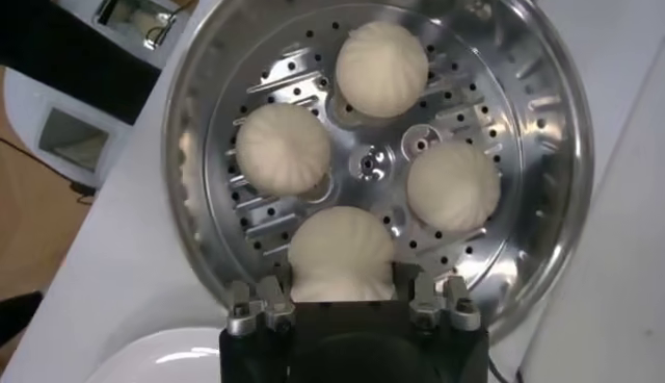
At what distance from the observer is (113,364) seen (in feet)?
1.314

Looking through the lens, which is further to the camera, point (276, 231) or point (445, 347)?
point (276, 231)

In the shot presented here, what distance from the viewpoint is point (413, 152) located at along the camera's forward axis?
298mm

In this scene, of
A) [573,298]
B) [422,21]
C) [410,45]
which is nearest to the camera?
[410,45]

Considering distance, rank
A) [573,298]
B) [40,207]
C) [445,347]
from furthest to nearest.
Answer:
[40,207]
[573,298]
[445,347]

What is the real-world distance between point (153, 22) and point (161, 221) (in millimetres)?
857

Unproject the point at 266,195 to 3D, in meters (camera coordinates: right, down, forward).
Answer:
(-0.059, -0.002, 0.295)

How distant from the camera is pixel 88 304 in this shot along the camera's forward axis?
42.6 cm

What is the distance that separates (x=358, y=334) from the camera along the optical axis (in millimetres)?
136

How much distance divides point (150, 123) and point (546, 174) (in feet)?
1.462

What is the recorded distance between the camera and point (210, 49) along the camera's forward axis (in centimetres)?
24.0

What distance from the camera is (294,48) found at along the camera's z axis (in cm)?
29.9

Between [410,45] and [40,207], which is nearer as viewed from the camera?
[410,45]

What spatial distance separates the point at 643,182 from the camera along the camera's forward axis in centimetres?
47.1

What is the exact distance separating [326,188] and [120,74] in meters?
0.814

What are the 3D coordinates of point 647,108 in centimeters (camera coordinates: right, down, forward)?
(44.1, -12.5, 47.8)

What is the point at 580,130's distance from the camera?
0.791 feet

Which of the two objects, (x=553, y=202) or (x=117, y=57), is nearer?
(x=553, y=202)

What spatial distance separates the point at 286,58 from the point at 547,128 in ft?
0.726

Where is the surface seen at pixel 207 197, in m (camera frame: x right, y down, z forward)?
(-0.106, 0.000, 0.283)

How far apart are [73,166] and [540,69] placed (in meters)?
1.111

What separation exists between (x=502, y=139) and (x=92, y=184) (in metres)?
1.037

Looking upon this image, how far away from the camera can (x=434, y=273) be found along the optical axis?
299mm
